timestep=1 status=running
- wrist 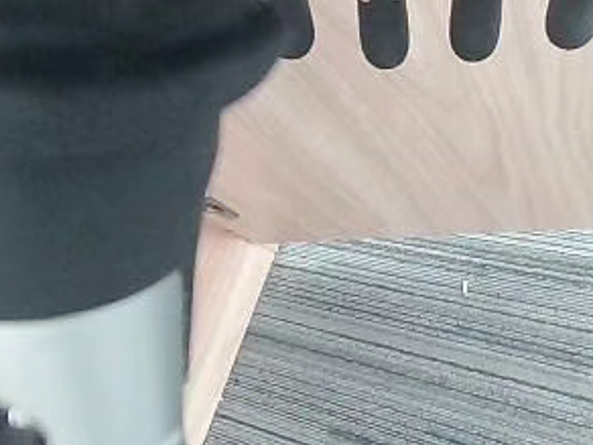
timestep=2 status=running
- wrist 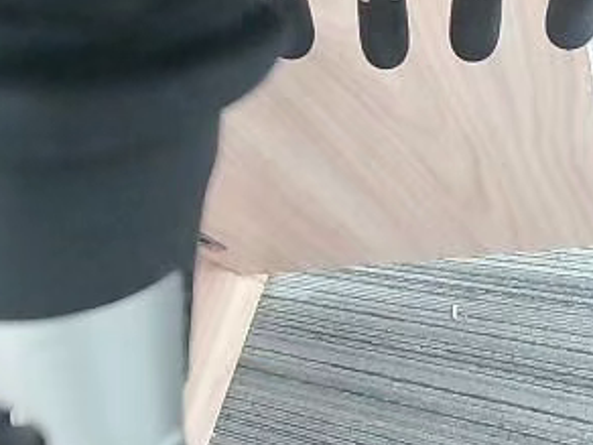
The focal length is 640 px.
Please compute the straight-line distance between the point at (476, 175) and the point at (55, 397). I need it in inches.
~19.7 in
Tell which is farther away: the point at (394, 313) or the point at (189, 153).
the point at (394, 313)
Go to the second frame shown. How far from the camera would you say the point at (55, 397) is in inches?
~2.6 in
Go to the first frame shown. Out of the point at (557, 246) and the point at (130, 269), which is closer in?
the point at (130, 269)
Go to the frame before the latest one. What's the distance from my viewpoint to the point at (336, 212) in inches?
~27.1 in
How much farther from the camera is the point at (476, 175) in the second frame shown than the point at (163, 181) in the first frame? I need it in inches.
18.6 in
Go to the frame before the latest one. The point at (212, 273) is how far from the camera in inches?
~28.8 in
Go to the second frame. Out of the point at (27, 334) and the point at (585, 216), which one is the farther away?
the point at (585, 216)
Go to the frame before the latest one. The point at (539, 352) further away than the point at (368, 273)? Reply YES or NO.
NO
